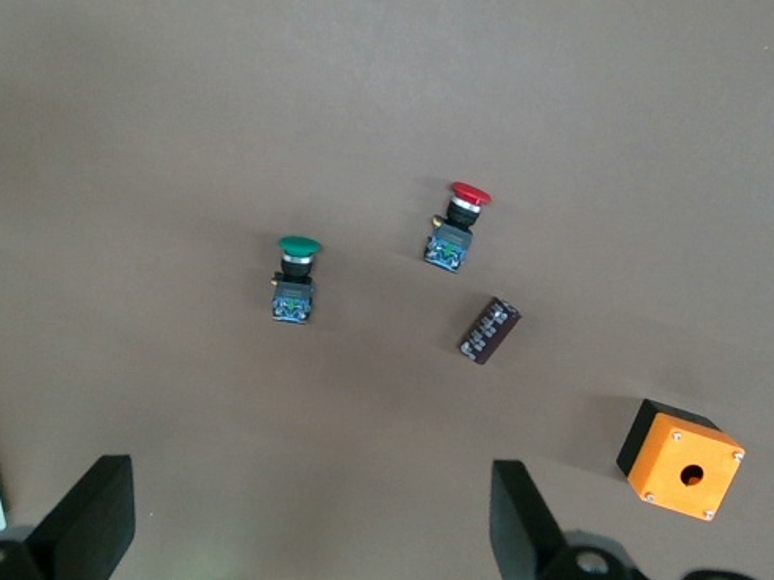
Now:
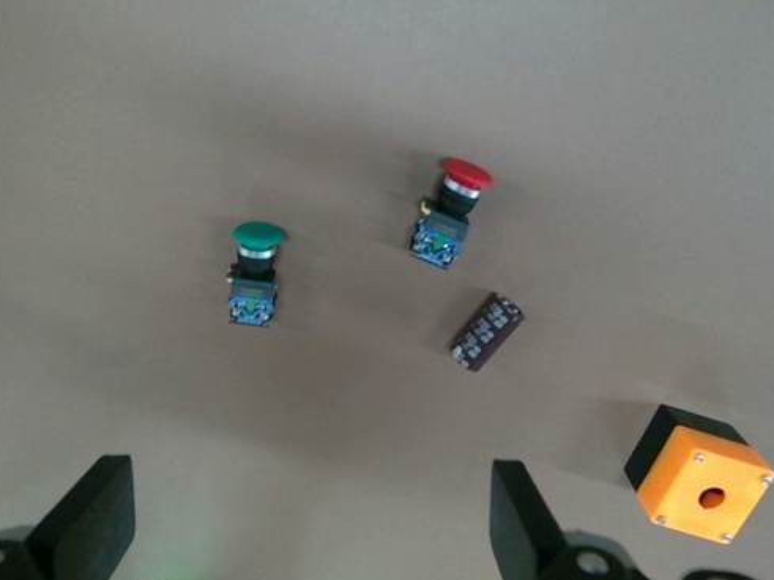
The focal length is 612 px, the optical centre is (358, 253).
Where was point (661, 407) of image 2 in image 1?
[644, 401]
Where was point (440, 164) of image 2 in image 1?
[448, 187]
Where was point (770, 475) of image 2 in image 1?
[740, 452]
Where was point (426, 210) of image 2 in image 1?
[437, 223]
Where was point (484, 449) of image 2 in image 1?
[489, 439]
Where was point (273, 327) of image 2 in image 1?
[309, 325]
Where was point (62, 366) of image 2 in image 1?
[123, 365]
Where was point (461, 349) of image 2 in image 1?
[468, 344]
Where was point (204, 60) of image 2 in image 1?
[260, 105]
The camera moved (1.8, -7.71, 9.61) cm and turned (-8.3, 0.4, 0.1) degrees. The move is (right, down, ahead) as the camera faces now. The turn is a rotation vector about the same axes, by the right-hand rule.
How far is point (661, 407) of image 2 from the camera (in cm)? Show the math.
Match in image 1: (644, 401)
Lens distortion: small
Corrected for the turn = (644, 401) rotated by (8.3, -0.4, -0.1) degrees = (632, 309)
Parallax in y = 309 - 407 = -98 px
Pixels from centre = 309 - 253 = 56 px
Depth = (focal length · move down - pixels from centre · move ahead) / parallax = (612 · (-7.71) - 56 · 9.61) / (-98) = (-4718.52 - 538.16) / (-98) = -5256.68 / (-98) = 53.6 cm
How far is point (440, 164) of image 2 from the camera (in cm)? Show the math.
Match in image 1: (448, 187)
Lens distortion: small
Corrected for the turn = (448, 187) rotated by (8.3, -0.4, -0.1) degrees = (446, 95)
Parallax in y = 95 - 164 = -69 px
Pixels from centre = 95 - 253 = -158 px
Depth = (focal length · move down - pixels from centre · move ahead) / parallax = (612 · (-7.71) - (-158) · 9.61) / (-69) = (-4718.52 - (-1518.38)) / (-69) = -3200.14 / (-69) = 46.4 cm
